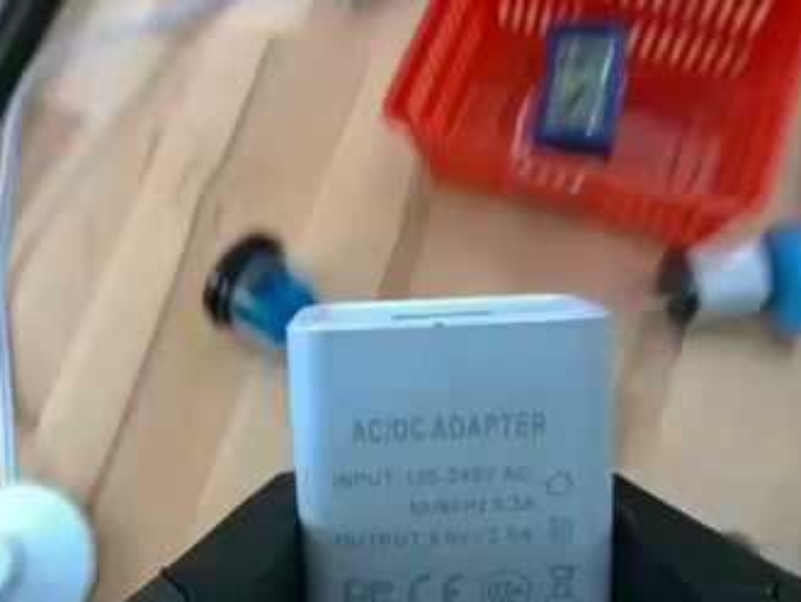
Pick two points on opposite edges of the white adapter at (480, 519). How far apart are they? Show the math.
Actual span ≈ 3.4 cm
Opposite edges: (302, 519), (610, 519)
Span in pixels = 610 − 302 = 308 px
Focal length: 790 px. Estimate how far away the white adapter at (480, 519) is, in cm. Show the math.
Distance = focal length × actual span / span in pixels = 790 × 3.4 / 308 = 8.7 cm
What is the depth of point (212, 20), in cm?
41.9
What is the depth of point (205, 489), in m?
0.34
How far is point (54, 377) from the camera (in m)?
0.36
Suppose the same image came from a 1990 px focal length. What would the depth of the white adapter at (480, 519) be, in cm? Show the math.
Distance = focal length × actual span / span in pixels = 1990 × 3.4 / 308 = 22.0 cm
